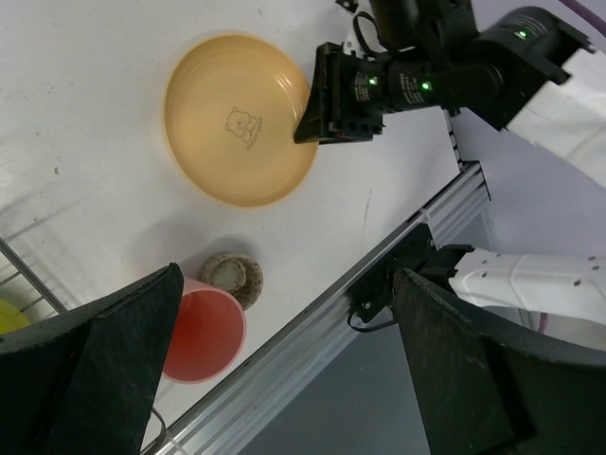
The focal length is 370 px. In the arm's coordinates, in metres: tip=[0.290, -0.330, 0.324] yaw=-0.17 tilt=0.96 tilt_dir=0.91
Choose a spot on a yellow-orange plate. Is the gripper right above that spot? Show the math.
Yellow-orange plate: at (237, 94)
Where the gripper would land: (141, 227)
Offset right in the image ≈ 0.110 m
Offset up in the image ≈ 0.159 m
Image right, in the arm's axes = (cos(yaw), sin(yaw)) = (cos(-0.17), sin(-0.17)) = (0.986, -0.169)
Image up, in the arm's axes = (-sin(yaw), cos(yaw)) = (0.169, 0.986)
Move = offset right · image right + offset up · image up = 0.110 · (0.986, -0.169) + 0.159 · (0.169, 0.986) = (0.135, 0.138) m
New position = tip + move = (0.290, -0.330) + (0.135, 0.138) = (0.425, -0.192) m
Distance to move = √(0.135² + 0.138²) = 0.193 m
Lined up (within 0.02 m)? 0.193 ≥ 0.02, so no
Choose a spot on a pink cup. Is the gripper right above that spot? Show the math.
Pink cup: at (209, 334)
Where the gripper would land: (141, 227)
Offset right in the image ≈ 0.051 m
Offset up in the image ≈ -0.107 m
Image right, in the arm's axes = (cos(yaw), sin(yaw)) = (cos(-0.17), sin(-0.17)) = (0.986, -0.169)
Image up, in the arm's axes = (-sin(yaw), cos(yaw)) = (0.169, 0.986)
Move = offset right · image right + offset up · image up = 0.051 · (0.986, -0.169) + (-0.107) · (0.169, 0.986) = (0.032, -0.114) m
New position = tip + move = (0.290, -0.330) + (0.032, -0.114) = (0.322, -0.444) m
Distance to move = √(0.032² + (-0.114)²) = 0.118 m
Lined up (within 0.02 m)? 0.118 ≥ 0.02, so no
